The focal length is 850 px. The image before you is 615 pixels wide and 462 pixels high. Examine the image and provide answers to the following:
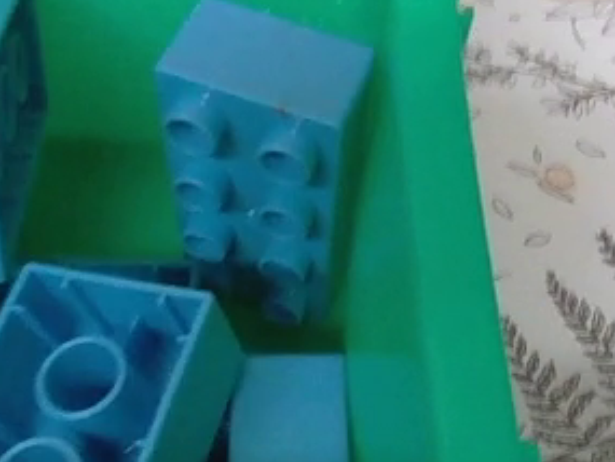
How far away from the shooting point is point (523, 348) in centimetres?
18.5

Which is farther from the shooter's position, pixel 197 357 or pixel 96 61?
pixel 96 61

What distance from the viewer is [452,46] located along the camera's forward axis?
0.126 m

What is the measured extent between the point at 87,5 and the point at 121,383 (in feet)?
0.273

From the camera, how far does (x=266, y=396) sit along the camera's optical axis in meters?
0.142

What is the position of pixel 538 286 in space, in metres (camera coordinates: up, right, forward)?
(-0.013, 0.055, 0.195)

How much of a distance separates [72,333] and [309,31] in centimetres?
6.3

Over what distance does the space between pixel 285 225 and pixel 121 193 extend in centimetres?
6.0

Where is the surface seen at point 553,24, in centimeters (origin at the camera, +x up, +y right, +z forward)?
(6.1, 7.3, 24.8)

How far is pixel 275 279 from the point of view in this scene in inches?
6.56

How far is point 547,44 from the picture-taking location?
243 mm

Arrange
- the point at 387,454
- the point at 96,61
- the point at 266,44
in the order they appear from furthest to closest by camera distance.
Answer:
1. the point at 96,61
2. the point at 266,44
3. the point at 387,454

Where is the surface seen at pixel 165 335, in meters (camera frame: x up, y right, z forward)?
(-0.017, -0.022, 0.135)

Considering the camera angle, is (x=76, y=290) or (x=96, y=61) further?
(x=96, y=61)

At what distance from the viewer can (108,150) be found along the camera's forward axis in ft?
0.672

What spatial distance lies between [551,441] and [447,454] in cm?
9.3

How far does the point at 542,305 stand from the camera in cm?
19.1

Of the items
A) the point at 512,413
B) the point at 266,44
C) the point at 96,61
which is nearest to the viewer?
the point at 512,413

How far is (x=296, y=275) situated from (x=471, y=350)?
0.068 meters

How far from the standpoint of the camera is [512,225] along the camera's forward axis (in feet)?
0.671

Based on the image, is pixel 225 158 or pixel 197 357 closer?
pixel 197 357

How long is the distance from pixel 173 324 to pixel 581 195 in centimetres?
12.3

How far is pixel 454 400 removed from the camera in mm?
93
